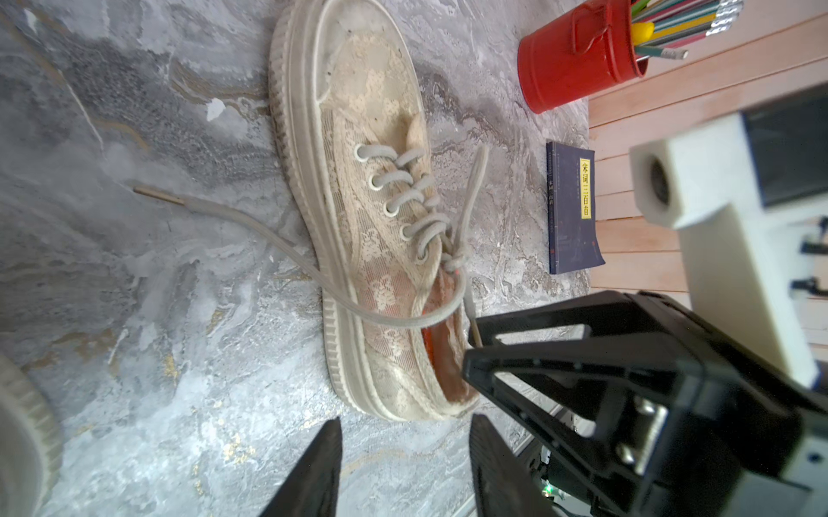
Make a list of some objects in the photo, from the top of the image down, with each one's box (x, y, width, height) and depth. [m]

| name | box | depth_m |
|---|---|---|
| beige lace sneaker | [136, 0, 351, 421] | 0.148 |
| red metal bucket | [518, 0, 130, 113] | 0.304 |
| colored pencil | [634, 46, 55, 14] | 0.265 |
| dark blue book | [547, 142, 58, 132] | 0.455 |

